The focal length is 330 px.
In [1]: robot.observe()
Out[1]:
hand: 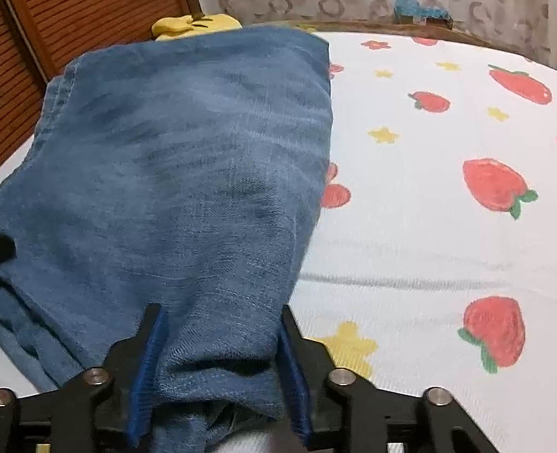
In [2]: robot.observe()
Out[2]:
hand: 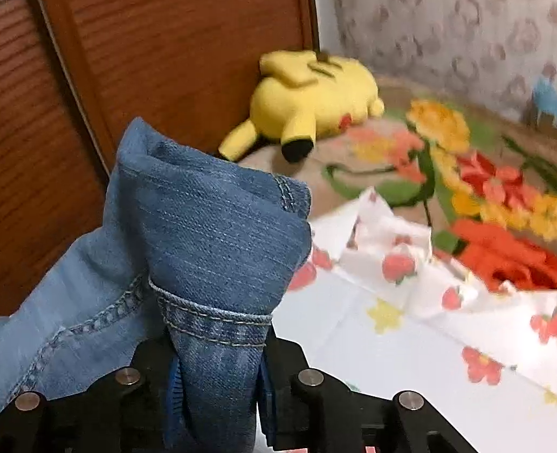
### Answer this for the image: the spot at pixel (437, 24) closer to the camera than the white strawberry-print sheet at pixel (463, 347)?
no

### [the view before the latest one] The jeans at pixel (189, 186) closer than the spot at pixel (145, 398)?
no

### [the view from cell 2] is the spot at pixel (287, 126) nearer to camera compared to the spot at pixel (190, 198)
no

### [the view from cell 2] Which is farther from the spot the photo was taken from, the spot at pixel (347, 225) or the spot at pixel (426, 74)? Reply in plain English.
The spot at pixel (426, 74), it's more distant.

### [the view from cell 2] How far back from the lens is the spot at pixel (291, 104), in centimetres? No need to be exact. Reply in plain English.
It's roughly 65 centimeters from the lens.

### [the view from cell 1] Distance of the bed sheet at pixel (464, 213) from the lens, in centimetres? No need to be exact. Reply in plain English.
The depth is 17 centimeters.

